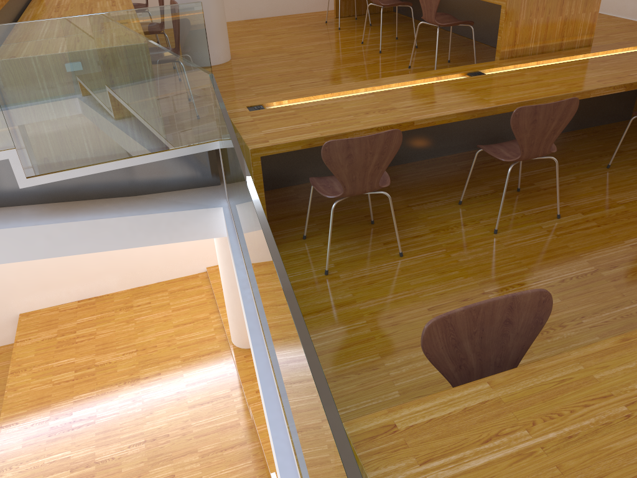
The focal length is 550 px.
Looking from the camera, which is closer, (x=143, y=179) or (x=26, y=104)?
(x=26, y=104)

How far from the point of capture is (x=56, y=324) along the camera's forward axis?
284 inches

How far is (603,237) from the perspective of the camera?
2.90 meters

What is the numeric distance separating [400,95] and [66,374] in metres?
5.30

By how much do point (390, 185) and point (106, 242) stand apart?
5.85ft

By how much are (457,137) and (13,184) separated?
2.83m

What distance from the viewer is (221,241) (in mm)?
5783

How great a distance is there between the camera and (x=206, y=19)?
461cm

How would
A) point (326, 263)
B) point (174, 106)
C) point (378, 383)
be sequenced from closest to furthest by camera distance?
point (378, 383) < point (326, 263) < point (174, 106)

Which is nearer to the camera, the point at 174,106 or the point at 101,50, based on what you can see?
the point at 101,50

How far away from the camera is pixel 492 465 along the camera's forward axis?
3.67 ft

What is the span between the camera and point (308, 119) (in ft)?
9.48

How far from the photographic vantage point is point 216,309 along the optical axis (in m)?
7.31

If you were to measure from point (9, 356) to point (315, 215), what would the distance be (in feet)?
20.0

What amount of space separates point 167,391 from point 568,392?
18.1ft

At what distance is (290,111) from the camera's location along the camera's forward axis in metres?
3.01

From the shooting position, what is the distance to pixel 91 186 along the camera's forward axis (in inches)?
133

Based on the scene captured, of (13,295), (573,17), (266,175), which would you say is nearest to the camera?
(266,175)

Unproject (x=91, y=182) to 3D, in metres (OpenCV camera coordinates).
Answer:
(-1.39, -0.34, 3.37)

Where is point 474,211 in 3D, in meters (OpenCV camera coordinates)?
(0.90, -0.16, 3.20)

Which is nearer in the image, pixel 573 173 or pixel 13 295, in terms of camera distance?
pixel 573 173

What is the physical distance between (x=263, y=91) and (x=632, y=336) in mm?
3254

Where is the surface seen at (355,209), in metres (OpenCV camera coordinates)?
(0.22, -0.18, 3.28)
